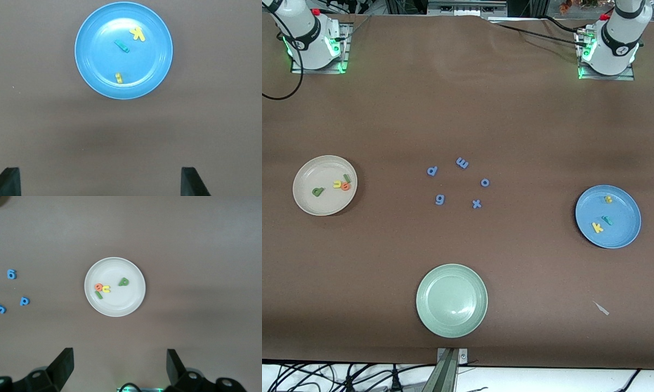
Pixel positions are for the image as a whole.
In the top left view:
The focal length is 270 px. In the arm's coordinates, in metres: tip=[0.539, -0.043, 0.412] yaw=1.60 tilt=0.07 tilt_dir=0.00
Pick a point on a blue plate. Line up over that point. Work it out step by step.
Blue plate: pixel (100, 50)
Spot straight below the gripper: (114, 68)
Gap right in the image: about -0.029 m
Gap up in the image: about 0.039 m
Image right, in the arm's axes = (cos(yaw), sin(yaw)) = (cos(1.60), sin(1.60)) = (-0.029, 1.000)
Image up, in the arm's axes = (-sin(yaw), cos(yaw)) = (-1.000, -0.029)
Move = gap right * image right + gap up * image up = -0.029 * (-0.029, 1.000) + 0.039 * (-1.000, -0.029) = (-0.038, -0.030) m
Target = tip + move = (0.539, -0.043) + (-0.038, -0.030) = (0.501, -0.073) m
Length of the move = sqrt((-0.038)^2 + (-0.030)^2) = 0.048 m
Lined up before moving (within 0.02 m)? 0.048 >= 0.02, so no
